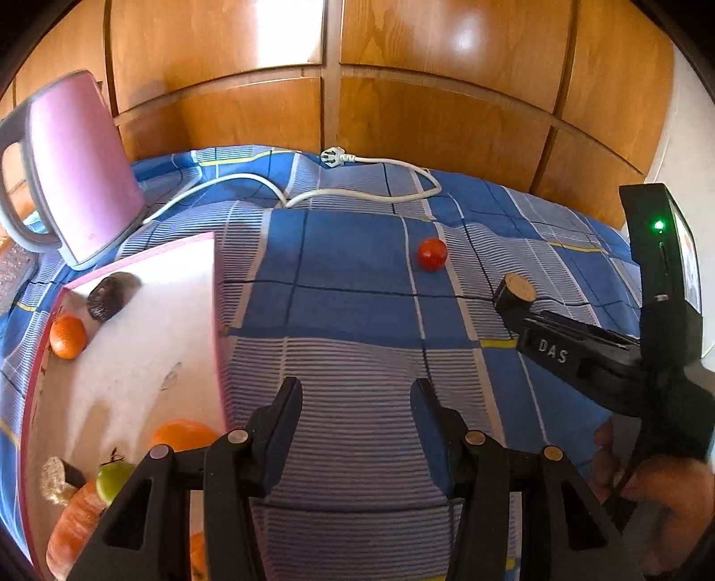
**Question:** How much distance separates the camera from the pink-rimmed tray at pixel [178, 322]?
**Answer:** 17.0 cm

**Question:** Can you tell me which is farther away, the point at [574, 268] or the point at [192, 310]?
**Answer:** The point at [574, 268]

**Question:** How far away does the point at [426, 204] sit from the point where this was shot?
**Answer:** 30.0 cm

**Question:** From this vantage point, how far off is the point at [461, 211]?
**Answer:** 28.4 cm

